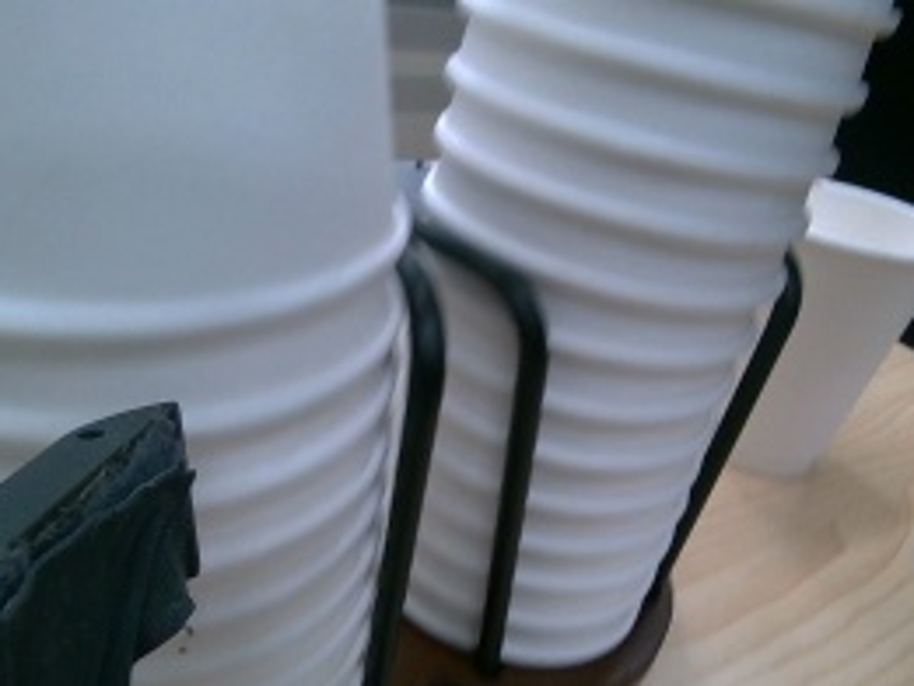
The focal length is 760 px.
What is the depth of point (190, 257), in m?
0.091
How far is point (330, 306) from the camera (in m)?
0.108
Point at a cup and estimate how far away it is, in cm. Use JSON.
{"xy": [838, 337], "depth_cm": 28.5}
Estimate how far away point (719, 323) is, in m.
0.163
